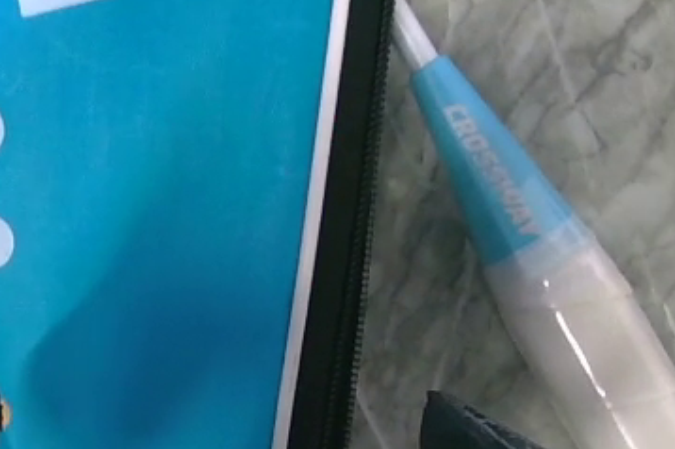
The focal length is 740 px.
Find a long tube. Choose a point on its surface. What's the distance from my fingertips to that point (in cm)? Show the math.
Where the fingertips would meet: at (207, 403), depth ≈ 14.9 cm
Long tube: at (581, 331), depth ≈ 15.4 cm
Forward = object depth − fingertip depth = 15.4 − 14.9 = 0.5 cm
Right of the fingertips ≈ 7.8 cm
Down from the fingertips ≈ -1.5 cm
Straight-line distance = √(forward² + right² + down²) = √(0.5² + 7.8² + (-1.5)²) = 8.0 cm
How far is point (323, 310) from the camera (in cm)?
14.8
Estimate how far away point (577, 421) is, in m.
0.16
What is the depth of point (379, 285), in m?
0.18
